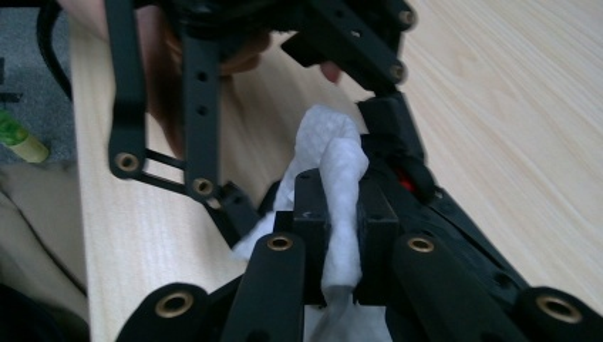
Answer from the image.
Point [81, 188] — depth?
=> 0.145 m.
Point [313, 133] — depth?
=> 0.094 m.
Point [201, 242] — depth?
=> 0.136 m.
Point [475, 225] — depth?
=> 0.092 m.
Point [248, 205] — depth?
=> 0.105 m.
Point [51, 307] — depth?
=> 0.216 m.
